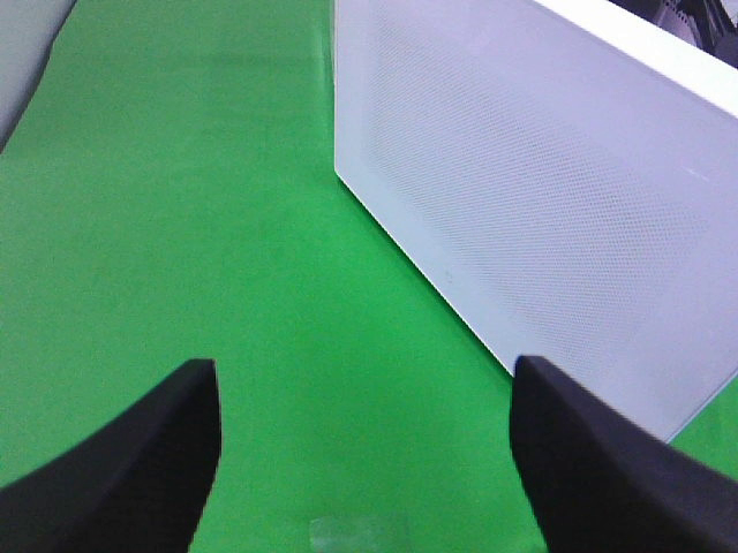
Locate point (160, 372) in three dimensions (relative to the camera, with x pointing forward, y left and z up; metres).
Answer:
(0.407, 0.146, -0.086)

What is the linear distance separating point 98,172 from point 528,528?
0.482 m

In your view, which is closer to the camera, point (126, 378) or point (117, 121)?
point (126, 378)

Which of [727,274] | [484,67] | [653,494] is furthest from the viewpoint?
[484,67]

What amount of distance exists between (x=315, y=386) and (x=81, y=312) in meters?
0.196

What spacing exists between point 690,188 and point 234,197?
1.299ft

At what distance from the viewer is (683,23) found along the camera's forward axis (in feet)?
1.593

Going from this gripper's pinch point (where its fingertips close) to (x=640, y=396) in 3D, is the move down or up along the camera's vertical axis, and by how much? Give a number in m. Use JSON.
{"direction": "down", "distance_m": 0.042}

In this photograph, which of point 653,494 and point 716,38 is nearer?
point 653,494

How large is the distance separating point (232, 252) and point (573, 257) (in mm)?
291

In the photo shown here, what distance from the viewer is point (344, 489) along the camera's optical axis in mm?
351

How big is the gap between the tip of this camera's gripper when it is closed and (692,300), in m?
0.183

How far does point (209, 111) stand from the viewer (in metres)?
0.622

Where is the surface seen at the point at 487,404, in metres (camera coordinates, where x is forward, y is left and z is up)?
(0.388, -0.082, -0.104)

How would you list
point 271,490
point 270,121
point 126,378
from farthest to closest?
point 270,121, point 126,378, point 271,490

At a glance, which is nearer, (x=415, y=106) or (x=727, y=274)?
(x=727, y=274)

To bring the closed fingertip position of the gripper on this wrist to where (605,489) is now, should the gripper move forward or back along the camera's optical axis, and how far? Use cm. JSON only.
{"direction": "back", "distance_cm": 4.0}

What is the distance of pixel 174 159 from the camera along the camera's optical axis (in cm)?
56.8

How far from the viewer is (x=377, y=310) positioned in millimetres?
442

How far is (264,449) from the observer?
36.9 centimetres

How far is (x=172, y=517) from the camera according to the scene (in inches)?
3.73

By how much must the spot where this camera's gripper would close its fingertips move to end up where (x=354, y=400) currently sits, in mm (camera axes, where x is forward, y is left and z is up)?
(271, 8, -71)

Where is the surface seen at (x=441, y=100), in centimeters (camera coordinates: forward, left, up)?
(34.6, -4.5, 9.2)

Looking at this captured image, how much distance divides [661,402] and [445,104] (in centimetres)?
19.9

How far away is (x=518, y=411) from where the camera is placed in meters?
0.117

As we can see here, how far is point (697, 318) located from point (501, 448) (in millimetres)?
167

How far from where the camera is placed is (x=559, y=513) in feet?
0.322
